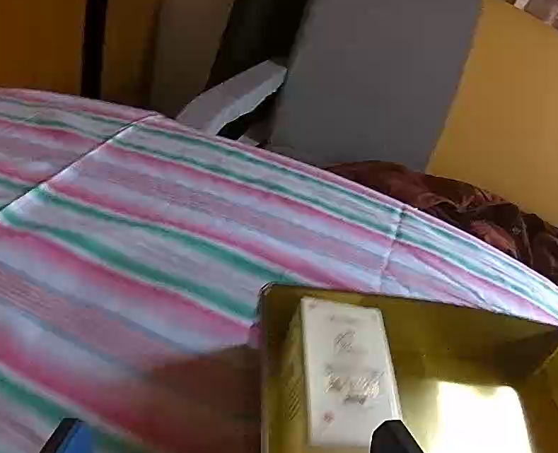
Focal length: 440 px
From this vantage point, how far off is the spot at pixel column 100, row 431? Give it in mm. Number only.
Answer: 202
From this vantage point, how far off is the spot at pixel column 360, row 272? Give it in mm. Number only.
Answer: 378
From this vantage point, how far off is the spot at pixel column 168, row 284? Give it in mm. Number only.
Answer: 309
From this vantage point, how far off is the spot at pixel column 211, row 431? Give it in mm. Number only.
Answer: 222
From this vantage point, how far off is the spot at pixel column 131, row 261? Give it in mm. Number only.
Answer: 320
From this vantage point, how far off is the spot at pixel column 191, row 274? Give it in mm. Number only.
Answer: 323
